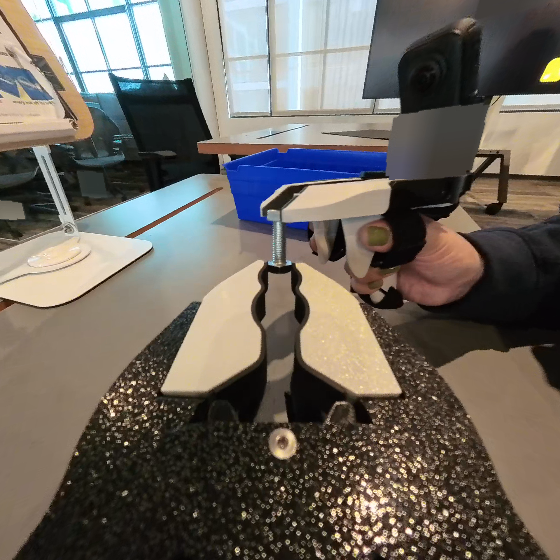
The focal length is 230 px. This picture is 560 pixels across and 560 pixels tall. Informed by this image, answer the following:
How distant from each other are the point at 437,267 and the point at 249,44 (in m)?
4.578

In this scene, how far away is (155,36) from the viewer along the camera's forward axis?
352.8 centimetres

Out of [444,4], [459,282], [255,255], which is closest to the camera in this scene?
[459,282]

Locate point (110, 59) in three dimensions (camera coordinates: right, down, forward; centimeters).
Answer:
(-282.2, -365.5, 390.2)

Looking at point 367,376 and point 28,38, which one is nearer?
point 367,376

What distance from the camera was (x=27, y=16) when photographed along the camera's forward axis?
1.048 feet

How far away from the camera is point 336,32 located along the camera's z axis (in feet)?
9.766

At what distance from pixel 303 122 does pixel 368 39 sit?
1.165 meters

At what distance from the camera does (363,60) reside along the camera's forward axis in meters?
3.044

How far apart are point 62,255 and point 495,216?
9.865 feet

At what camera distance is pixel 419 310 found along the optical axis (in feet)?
0.827

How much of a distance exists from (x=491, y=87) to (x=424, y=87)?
2.855 meters

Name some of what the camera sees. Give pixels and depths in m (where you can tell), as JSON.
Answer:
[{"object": "grey table", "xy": [151, 303], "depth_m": 0.270}, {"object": "blue divided bin", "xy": [303, 177]}, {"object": "silver hex nut", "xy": [278, 264], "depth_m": 0.132}, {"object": "silver bolt", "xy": [278, 239], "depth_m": 0.129}]

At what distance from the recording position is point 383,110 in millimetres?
3233

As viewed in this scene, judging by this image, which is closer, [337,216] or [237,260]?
[337,216]

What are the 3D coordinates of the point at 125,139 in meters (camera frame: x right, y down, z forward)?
(-1.877, -1.711, 2.856)

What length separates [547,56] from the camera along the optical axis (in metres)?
1.782

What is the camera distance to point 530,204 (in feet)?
7.858
